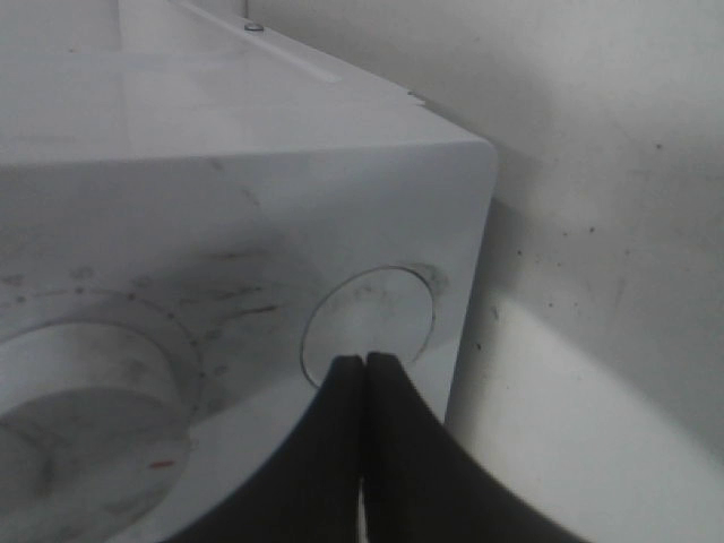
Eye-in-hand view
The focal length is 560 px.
Input: which of point (95,49) and point (75,524) does the camera see from farther away
Output: point (95,49)
Input: which of point (93,384) and point (533,329) does the camera see from farther away
Output: point (533,329)
Input: which of point (540,310) and point (421,91) does the camera see from farther away
Output: point (421,91)
Input: In this picture, how far from the camera is point (509,430)?
Output: about 16.2 cm
Input: Straight-line distance, point (95,49) to point (421,91)?
Output: about 9.7 cm
